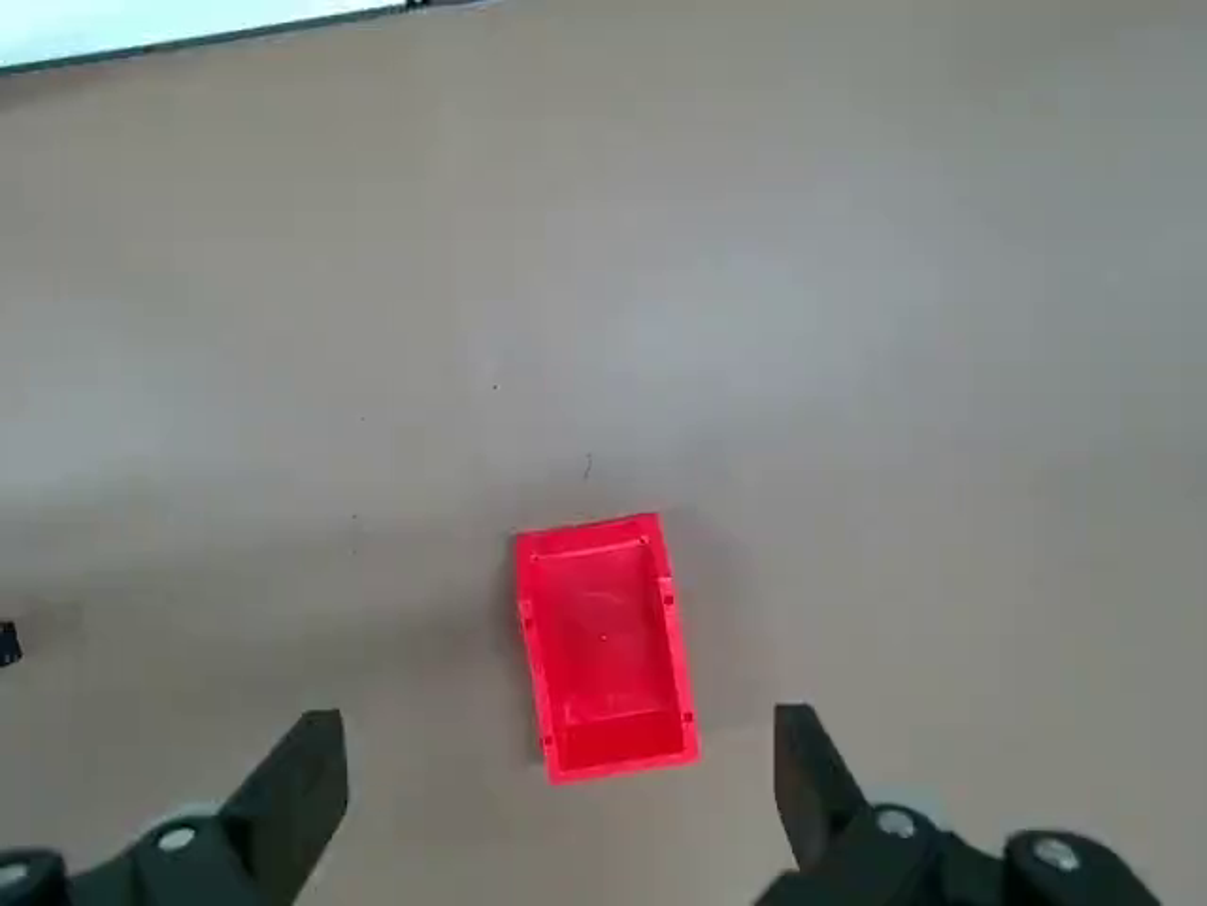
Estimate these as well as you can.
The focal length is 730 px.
What's the grasp width for the bright red plastic bin?
(a) 83.2 centimetres (b) 11.1 centimetres (c) 42.5 centimetres (d) 21.7 centimetres
b
How long does the bright red plastic bin measure from end to end?
(a) 34.3 centimetres (b) 18.6 centimetres
b
How far off is the bright red plastic bin from whoever took this picture?
(a) 116.5 centimetres (b) 59.0 centimetres
b
